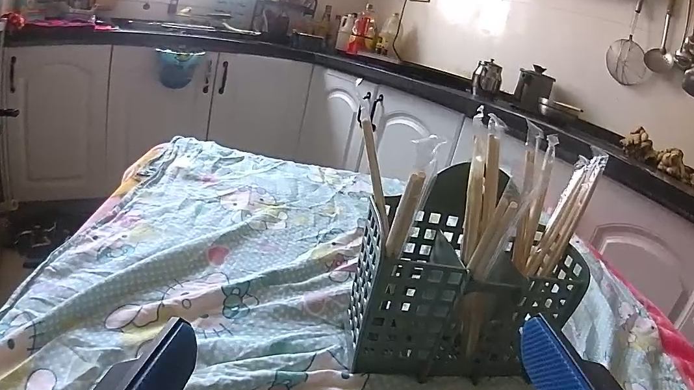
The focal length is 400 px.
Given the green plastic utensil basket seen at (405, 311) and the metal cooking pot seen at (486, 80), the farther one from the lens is the metal cooking pot.
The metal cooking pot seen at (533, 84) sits 124 centimeters from the camera.
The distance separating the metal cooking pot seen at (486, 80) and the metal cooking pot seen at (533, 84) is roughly 17 centimeters.
